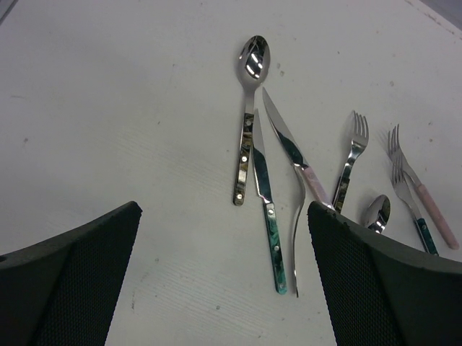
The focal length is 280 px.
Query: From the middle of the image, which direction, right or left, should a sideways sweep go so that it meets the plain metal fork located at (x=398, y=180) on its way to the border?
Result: right
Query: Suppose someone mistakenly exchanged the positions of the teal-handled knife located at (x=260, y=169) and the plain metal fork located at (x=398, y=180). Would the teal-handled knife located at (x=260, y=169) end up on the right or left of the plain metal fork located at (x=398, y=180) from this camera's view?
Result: right
